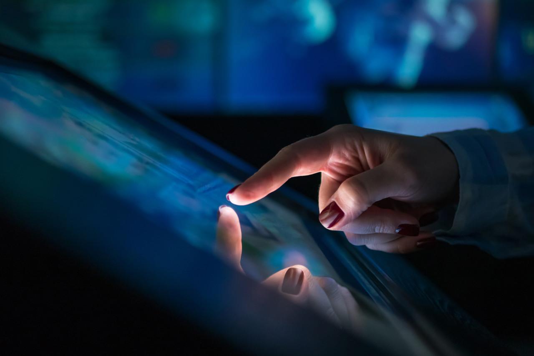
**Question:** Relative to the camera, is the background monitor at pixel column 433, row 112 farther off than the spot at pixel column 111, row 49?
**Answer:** No

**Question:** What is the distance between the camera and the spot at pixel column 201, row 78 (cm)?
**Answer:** 216.7 cm

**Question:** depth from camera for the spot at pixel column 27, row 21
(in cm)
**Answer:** 206.0 cm

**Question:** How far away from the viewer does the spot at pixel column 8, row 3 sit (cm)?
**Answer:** 205.0 cm

